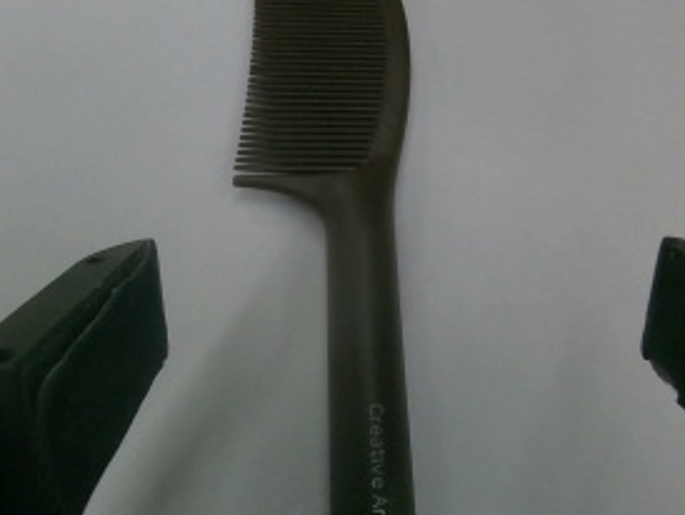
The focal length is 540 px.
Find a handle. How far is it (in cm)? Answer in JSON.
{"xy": [371, 481], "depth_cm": 11.9}
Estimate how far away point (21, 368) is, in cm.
5.8
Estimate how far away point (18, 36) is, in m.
0.17
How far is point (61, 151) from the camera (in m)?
0.16
